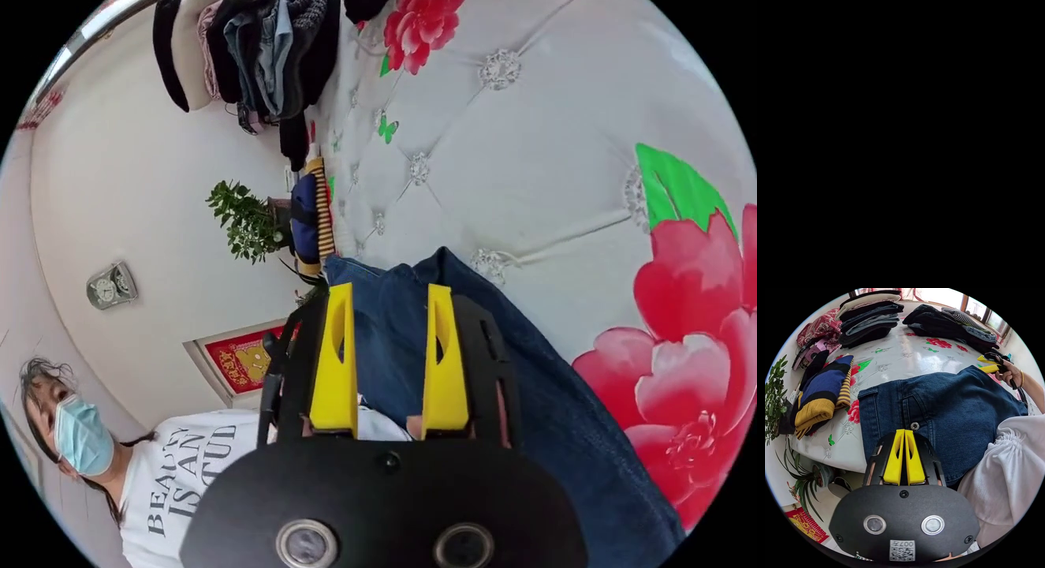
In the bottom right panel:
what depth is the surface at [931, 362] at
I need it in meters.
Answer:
0.236 meters
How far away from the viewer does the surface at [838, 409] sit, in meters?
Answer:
0.200 meters
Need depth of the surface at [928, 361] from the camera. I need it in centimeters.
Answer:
23.7 centimeters
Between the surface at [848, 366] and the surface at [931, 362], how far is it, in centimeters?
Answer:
28.8 centimeters
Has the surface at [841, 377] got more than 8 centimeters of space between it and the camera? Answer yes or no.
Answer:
Yes
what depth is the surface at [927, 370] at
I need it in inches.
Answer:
9.0 inches
